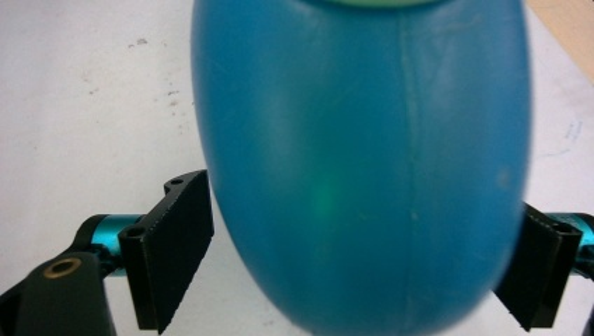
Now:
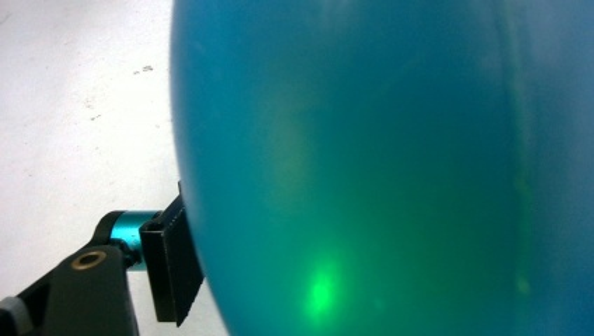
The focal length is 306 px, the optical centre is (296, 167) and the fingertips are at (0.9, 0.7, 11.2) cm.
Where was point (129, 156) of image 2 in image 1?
[130, 129]
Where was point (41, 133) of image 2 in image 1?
[41, 107]
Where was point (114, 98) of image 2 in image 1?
[110, 72]
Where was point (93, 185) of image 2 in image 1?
[96, 156]
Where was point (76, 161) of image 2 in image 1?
[77, 134]
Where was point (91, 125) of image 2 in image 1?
[90, 99]
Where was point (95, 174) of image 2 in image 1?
[98, 146]
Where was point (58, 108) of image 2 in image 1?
[55, 82]
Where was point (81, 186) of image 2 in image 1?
[85, 158]
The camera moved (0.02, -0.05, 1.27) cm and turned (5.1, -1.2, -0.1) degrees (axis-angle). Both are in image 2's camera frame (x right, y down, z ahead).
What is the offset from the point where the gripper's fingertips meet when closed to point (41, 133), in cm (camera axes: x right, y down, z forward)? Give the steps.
Match in image 1: (41, 107)
Lens distortion: small
Without the rotation = (41, 107) rotated by (-5.1, 1.2, 0.1) degrees = (55, 135)
Parallax in x = 55 - 41 = 14 px
Pixels from centre = 55 - 296 = -241 px
Depth = (focal length · move right - pixels from centre · move ahead) / parallax = (306 · 0.02 - (-241) · 1.27) / 14 = (6.12 - (-306.07)) / 14 = 312.19 / 14 = 22.3 cm
Right of the camera ≈ -18.8 cm
Down from the camera ≈ -2.5 cm
Offset = (right, down, depth) - fingertips = (-18.8, -2.5, 22.3) - (0.9, 0.7, 11.2) = (-19.7, -3.2, 11.1) cm
Would the fingertips close on that exact spot? no
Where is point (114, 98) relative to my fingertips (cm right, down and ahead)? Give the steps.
Match in image 1: (110, 72)
Lens distortion: small
Without the rotation = (110, 72) rotated by (-5.1, 1.2, 0.1) degrees = (123, 102)
Parallax in x = 123 - 114 = 9 px, too small to triangulate
Depth by eye ≈ 24.3 cm
Right of the camera = (x - centre x) · depth / focal length = (114 - 296) · 24.3 / 306 = -14.5 cm
Down from the camera = (y - centre y) · depth / focal length = (98 - 167) · 24.3 / 306 = -5.5 cm
Offset = (right, down, depth) - fingertips = (-14.5, -5.5, 24.3) - (0.9, 0.7, 11.2) = (-15.4, -6.2, 13.1) cm
Would the fingertips close on that exact spot? no
